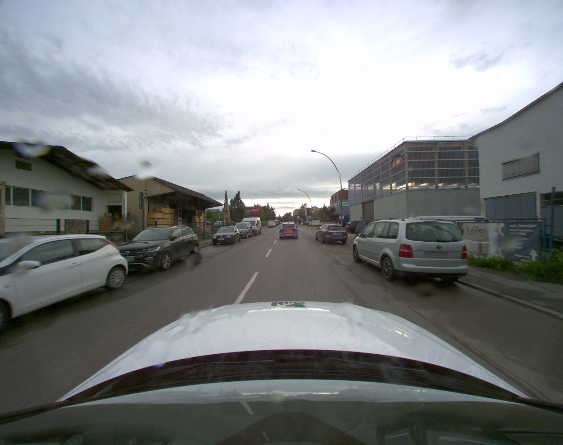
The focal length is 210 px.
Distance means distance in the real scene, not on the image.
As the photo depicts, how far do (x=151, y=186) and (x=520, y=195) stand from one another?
34866mm

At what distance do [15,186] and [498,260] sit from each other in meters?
25.3

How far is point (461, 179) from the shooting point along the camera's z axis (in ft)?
94.8

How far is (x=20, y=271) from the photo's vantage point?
3483 millimetres

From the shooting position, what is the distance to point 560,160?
13.9 m

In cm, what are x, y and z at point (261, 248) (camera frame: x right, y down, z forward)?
(-147, 164, 1299)

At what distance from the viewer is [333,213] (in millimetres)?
67223

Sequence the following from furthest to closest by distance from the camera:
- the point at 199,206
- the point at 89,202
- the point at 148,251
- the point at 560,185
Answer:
the point at 199,206
the point at 89,202
the point at 560,185
the point at 148,251

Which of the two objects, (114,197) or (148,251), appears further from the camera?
(114,197)

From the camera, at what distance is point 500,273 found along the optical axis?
19.2 ft

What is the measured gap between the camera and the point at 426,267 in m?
4.80

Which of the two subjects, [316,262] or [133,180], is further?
[133,180]

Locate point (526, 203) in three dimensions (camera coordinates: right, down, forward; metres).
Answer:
(18.23, -1.30, 15.92)

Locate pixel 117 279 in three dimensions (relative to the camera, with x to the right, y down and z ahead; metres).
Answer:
(-4.31, 1.48, 5.40)

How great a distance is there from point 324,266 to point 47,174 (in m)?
21.1

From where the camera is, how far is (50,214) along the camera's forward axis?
15.6m

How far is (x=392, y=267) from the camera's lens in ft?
17.2

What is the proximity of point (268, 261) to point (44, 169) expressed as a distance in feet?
62.5

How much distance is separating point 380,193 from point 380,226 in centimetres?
3422

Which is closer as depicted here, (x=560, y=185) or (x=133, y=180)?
(x=560, y=185)

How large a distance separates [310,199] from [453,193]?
101ft

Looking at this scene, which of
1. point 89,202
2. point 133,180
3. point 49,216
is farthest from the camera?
point 133,180

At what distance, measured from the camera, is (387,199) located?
3490 cm
